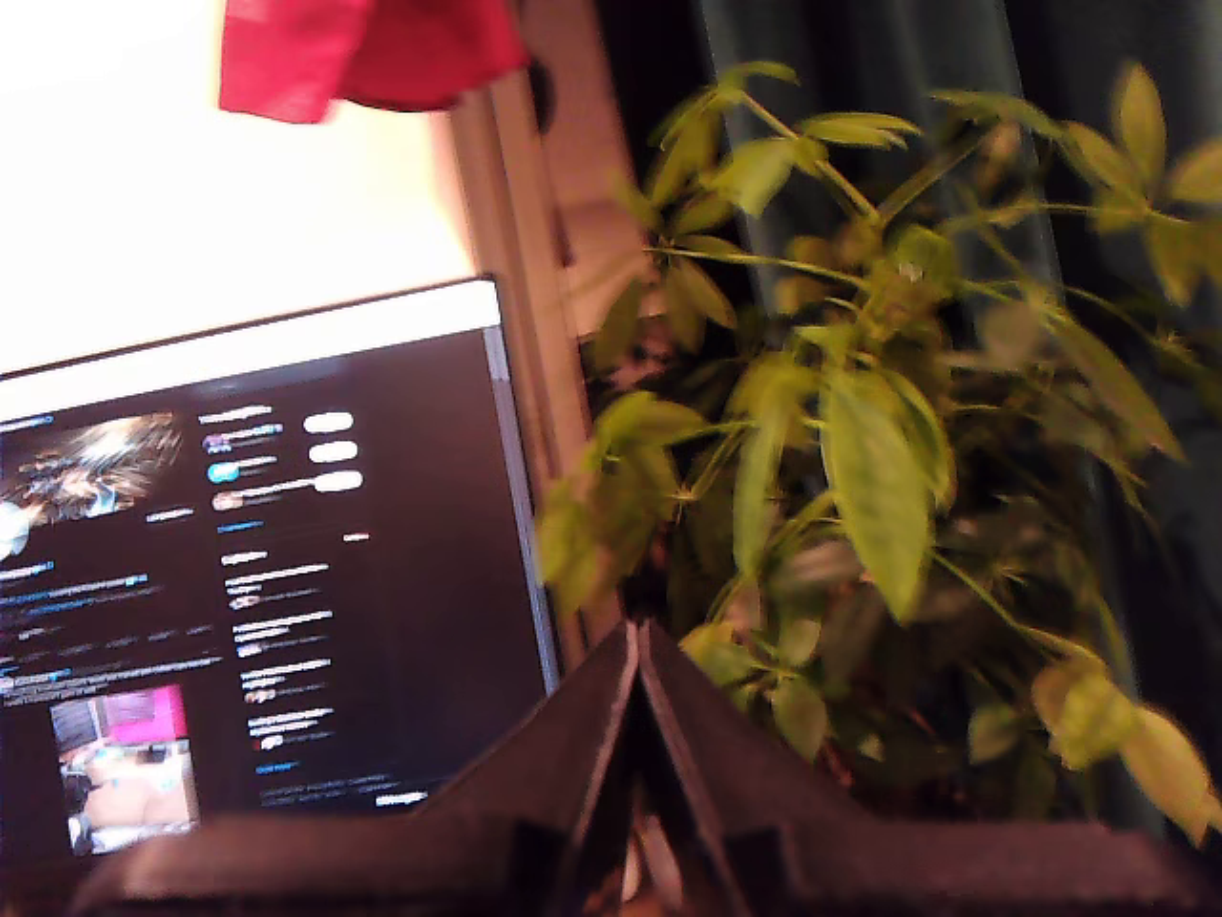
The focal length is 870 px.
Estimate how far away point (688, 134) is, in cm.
52.7
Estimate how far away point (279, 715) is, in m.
0.535
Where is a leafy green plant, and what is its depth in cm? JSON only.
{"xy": [860, 461], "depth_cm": 40.5}
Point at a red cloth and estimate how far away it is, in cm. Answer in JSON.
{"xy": [365, 46], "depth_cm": 53.9}
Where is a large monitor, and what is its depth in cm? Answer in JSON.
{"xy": [270, 575], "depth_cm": 53.6}
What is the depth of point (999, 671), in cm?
48.2
